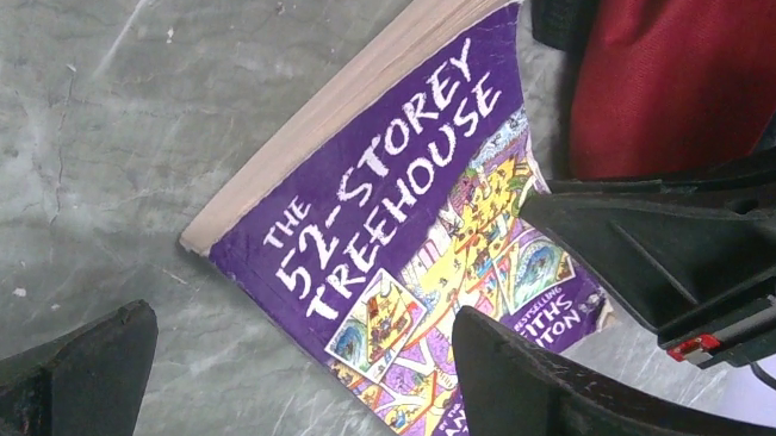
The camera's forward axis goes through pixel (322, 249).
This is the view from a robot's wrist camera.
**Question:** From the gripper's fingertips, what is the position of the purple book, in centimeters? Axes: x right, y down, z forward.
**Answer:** (3.0, -2.1, 4.5)

